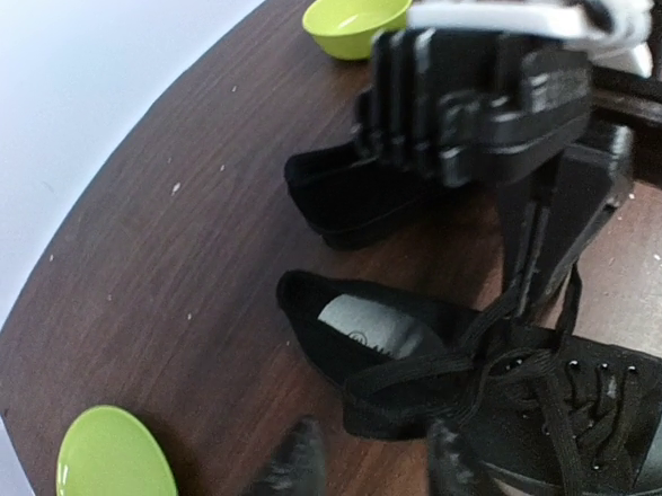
The gap between the jaw tips and the green bowl located at (344, 19) is about 15.9 in.
To point right at the shoe located at (354, 200), I need to shift 0.5 in left and 0.6 in up.
The end effector points straight at the lime-green plate located at (111, 457) after shifting 8.3 in left and 6.5 in down.
Projected onto the approach axis, the distance from the fingertips to the shoe located at (354, 200) comes to 5.9 in.
The approach-axis offset between the TCP and the lime-green plate located at (111, 457) is 2.5 in.
